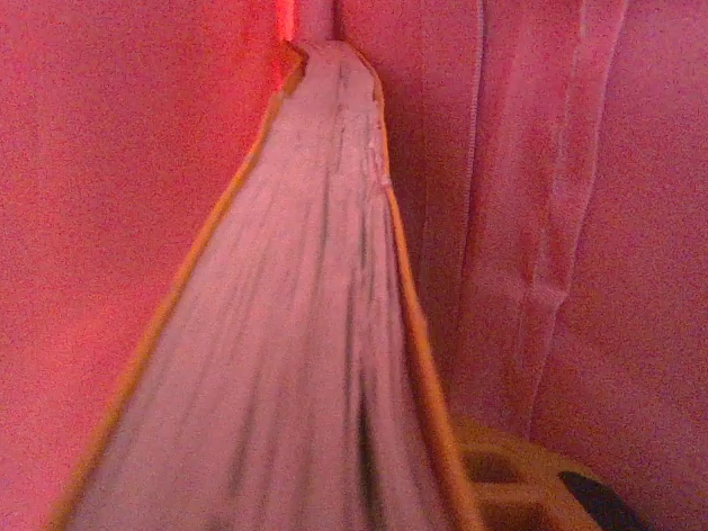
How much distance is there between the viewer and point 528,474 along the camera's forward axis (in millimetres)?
64

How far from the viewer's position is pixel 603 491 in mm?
60

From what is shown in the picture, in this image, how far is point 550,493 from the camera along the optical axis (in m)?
0.059

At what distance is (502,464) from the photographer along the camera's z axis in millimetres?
71

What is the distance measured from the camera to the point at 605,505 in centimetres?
5.7
